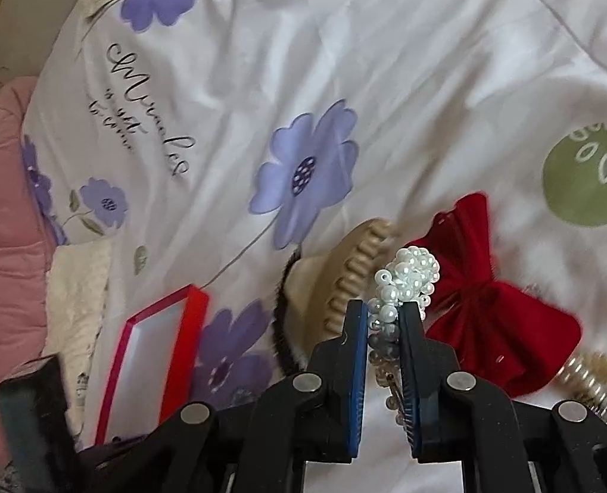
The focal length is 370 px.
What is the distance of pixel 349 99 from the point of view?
367mm

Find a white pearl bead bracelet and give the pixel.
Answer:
(408, 284)

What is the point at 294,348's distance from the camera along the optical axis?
261 millimetres

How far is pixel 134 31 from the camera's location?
1.454 ft

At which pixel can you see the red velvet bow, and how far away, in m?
(490, 314), 0.163 m

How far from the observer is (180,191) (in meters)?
0.568

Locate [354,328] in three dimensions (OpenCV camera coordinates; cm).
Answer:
(1.5, 2.5, 10.9)

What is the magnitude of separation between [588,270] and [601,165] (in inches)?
2.46

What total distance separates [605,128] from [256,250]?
0.359 metres

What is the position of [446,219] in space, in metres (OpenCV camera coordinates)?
(0.088, -0.016, 0.215)

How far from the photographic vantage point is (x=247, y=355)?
32.8 cm

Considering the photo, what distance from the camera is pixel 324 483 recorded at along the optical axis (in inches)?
7.78

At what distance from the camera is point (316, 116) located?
15.93 inches

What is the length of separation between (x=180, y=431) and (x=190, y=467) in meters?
0.011

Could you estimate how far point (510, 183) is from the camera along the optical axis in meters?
0.199

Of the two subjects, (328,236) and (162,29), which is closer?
(328,236)

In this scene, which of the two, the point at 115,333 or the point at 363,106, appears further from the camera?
the point at 115,333

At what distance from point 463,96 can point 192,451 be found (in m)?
0.287

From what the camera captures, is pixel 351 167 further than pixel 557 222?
Yes
